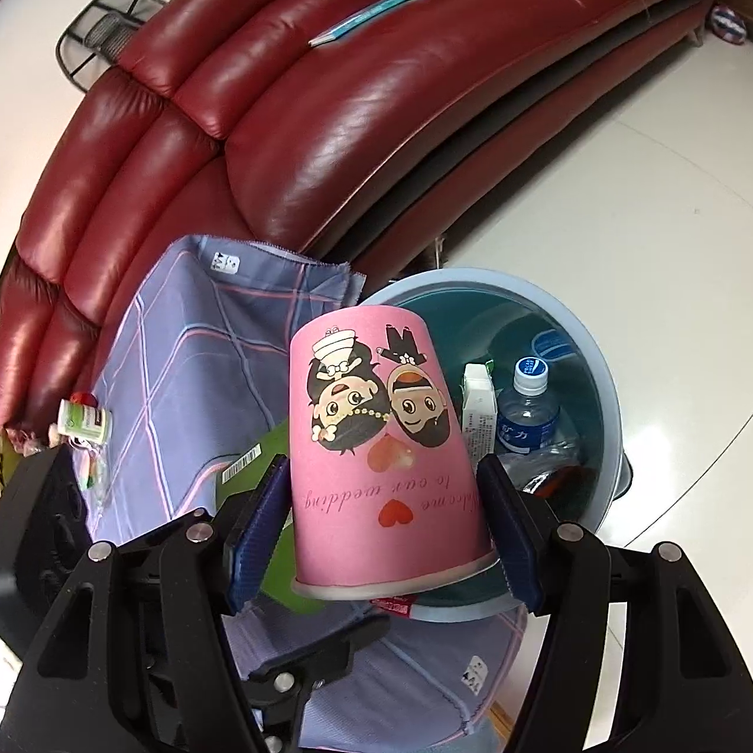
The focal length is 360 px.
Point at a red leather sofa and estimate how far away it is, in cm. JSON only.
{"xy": [272, 126], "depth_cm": 54.4}
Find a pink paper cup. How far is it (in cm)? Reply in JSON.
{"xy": [380, 456], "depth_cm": 9.2}
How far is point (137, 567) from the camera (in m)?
0.062
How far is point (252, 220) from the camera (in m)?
0.484
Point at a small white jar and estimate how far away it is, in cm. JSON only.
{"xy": [80, 421], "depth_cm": 37.9}
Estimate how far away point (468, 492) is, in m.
0.097
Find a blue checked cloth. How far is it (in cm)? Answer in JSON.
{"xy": [191, 368], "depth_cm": 29.9}
